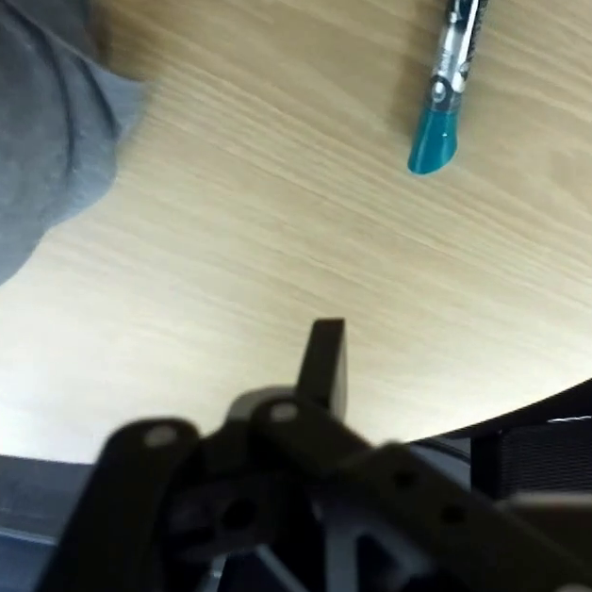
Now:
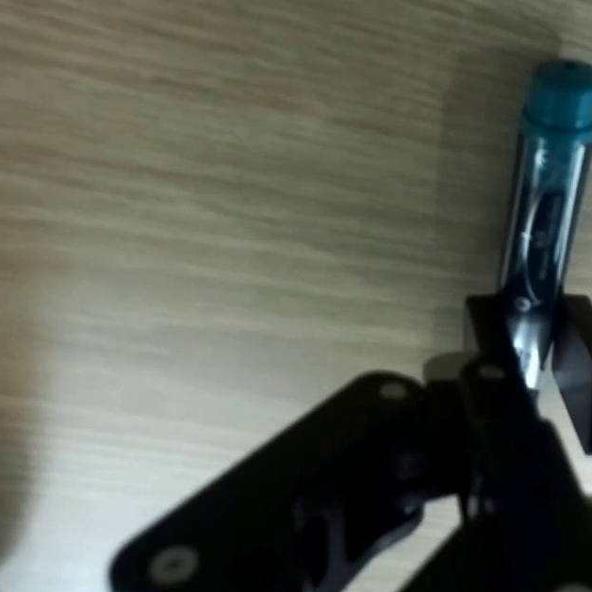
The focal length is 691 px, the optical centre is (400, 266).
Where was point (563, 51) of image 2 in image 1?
out of view
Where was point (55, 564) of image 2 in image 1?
[137, 181]
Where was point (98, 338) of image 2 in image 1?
[237, 0]
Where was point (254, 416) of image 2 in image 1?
[308, 90]
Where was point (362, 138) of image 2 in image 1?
out of view
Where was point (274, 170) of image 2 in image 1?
out of view
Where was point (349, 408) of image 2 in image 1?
on the gripper
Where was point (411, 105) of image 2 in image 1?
out of view
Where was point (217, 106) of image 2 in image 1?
out of view
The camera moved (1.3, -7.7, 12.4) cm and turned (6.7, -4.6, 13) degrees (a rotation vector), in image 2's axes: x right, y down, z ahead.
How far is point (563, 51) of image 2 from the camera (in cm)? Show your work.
Same point in image 1: out of view, so can't triangulate
Depth by eye ≈ 13.2 cm
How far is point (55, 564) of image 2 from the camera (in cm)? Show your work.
Same point in image 1: (137, 181)
Lens distortion: small
Corrected for the turn = (137, 181) rotated by (-6.7, 4.6, -13) degrees = (196, 316)
Shift in y = 316 - 564 = -248 px
Pixels from centre = 316 - 266 = 50 px
Depth = (focal length · move down - pixels from centre · move ahead) / shift = (691 · (-7.7) - 50 · 12.4) / (-248) = (-5320.7 - 620) / (-248) = -5940.7 / (-248) = 24.0 cm
